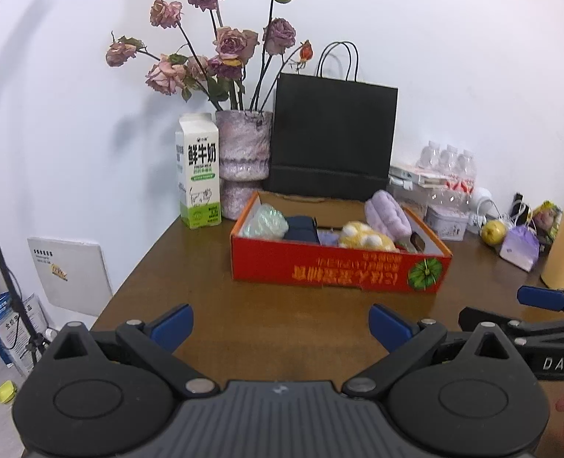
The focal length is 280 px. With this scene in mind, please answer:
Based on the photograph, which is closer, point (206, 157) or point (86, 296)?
point (206, 157)

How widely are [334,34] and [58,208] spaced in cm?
98.9

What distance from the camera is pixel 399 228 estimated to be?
1.420 feet

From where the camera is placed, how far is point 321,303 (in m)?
0.35

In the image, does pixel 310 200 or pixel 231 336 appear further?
pixel 310 200

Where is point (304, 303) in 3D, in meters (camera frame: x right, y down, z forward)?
(0.029, 0.098, 0.355)

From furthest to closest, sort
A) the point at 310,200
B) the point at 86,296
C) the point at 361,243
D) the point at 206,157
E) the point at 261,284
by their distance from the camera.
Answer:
the point at 86,296 > the point at 310,200 > the point at 206,157 > the point at 361,243 > the point at 261,284

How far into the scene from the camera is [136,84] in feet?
1.90

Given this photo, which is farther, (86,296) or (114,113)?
(86,296)

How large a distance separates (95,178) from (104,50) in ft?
1.26

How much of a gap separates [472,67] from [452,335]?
826 millimetres

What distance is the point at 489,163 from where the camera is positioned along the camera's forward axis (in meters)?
0.65

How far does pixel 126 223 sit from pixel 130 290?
47.3 centimetres

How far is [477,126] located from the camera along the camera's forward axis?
1.989ft

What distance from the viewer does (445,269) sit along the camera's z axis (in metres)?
0.36

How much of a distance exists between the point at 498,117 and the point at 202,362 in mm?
941

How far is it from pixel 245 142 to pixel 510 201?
865 millimetres

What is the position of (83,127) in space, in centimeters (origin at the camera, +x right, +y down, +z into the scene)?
(-58.3, -30.3, 61.2)

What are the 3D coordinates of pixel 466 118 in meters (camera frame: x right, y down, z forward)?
(0.519, -0.316, 0.601)

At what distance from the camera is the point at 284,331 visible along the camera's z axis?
0.30 m

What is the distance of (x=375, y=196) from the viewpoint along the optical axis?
472mm

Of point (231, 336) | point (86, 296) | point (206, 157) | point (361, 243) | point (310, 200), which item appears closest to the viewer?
point (231, 336)

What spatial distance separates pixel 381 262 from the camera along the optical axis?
0.36 m
